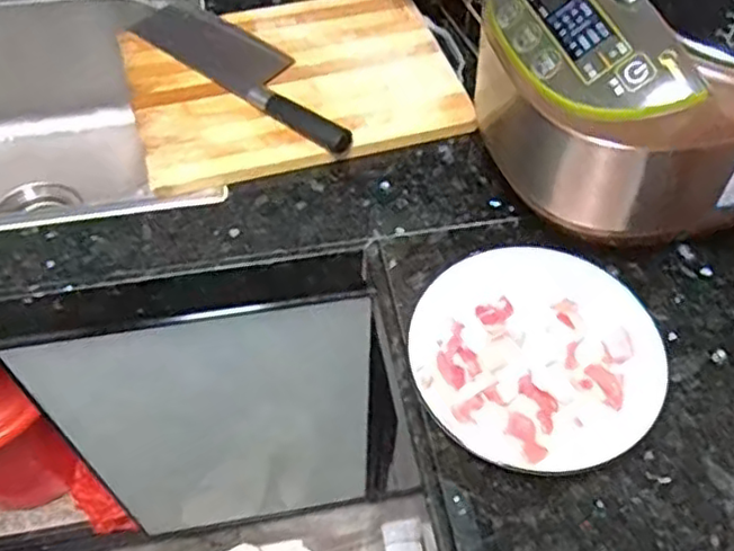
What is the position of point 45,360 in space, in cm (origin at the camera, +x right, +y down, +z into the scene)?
(-31.8, 8.5, 71.3)

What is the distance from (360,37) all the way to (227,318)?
1.102ft

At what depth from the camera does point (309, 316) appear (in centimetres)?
74.3

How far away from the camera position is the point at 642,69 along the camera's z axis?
1.602ft

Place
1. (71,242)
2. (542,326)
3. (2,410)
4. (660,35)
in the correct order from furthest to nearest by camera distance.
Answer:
(2,410), (71,242), (542,326), (660,35)

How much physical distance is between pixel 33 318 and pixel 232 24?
15.08 inches

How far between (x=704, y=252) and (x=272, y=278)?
0.39m

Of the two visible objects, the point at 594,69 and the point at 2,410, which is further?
the point at 2,410

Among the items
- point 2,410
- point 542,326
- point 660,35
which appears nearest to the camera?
point 660,35

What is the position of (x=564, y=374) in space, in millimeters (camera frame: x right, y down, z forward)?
(154, 78, 549)

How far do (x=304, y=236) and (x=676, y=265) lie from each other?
0.34 meters

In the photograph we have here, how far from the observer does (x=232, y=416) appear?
2.816 ft

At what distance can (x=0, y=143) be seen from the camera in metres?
0.96

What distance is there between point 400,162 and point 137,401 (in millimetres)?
397

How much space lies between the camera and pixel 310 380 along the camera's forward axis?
2.739 ft

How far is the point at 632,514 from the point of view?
50.6 cm

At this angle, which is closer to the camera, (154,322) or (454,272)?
(454,272)

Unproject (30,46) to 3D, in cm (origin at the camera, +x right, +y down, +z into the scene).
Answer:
(-40.0, -26.9, 89.2)

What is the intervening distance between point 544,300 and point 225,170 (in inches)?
12.59

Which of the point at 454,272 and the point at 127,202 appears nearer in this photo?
the point at 454,272

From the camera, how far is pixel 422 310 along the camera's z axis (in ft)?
1.86

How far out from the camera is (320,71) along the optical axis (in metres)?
0.77

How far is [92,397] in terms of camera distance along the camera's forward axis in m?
0.78
